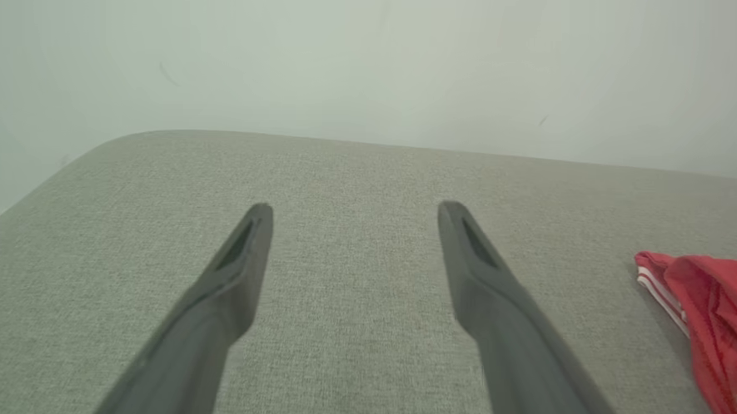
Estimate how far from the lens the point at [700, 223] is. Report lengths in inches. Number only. 14.8
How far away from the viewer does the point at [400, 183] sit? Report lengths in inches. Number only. 15.1
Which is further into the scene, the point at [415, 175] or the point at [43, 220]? point at [415, 175]
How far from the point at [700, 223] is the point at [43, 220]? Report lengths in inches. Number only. 22.5
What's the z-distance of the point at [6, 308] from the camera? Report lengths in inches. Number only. 9.1
